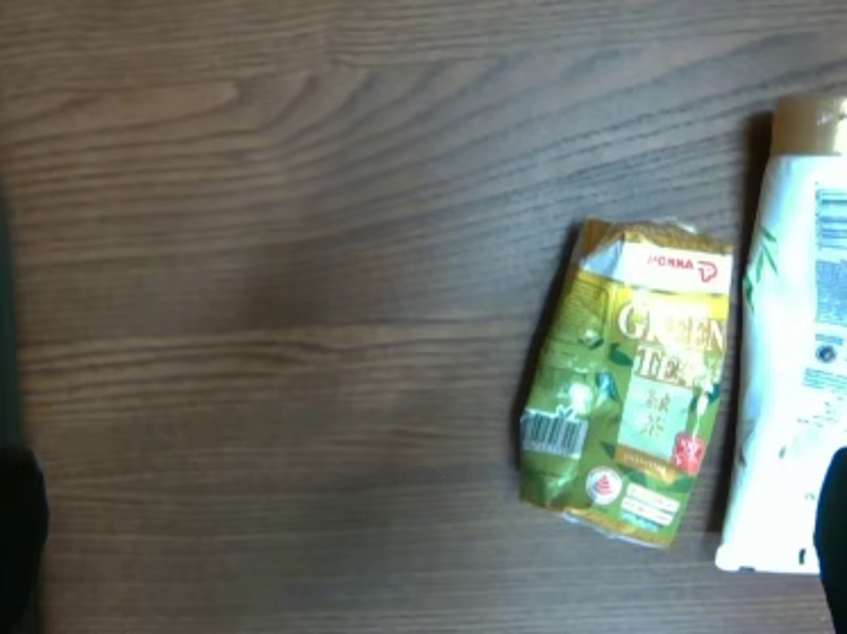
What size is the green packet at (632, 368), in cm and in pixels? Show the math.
Physical size ~ 12.8 cm
Edge pixels: (585, 522), (678, 225)
Apparent size = sqrt((678 - 585)**2 + (522 - 225)**2) = 311 px
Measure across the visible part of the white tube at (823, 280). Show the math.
Physical size ~ 20.4 cm
Edge pixels: (794, 571), (842, 99)
Apparent size = sqrt((842 - 794)**2 + (571 - 99)**2) = 474 px
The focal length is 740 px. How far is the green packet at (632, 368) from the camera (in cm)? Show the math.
Depth = focal length * physical size / apparent size = 740 * 12.8 / 311 = 30.5 cm
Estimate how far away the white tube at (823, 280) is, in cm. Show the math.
Depth = focal length * physical size / apparent size = 740 * 20.4 / 474 = 31.8 cm
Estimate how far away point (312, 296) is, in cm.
35.8
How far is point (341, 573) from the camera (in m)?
0.35
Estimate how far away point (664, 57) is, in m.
0.35
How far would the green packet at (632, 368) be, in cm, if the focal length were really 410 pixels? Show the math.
Depth = focal length * physical size / apparent size = 410 * 12.8 / 311 = 16.9 cm
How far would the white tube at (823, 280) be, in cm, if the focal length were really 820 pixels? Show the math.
Depth = focal length * physical size / apparent size = 820 * 20.4 / 474 = 35.3 cm
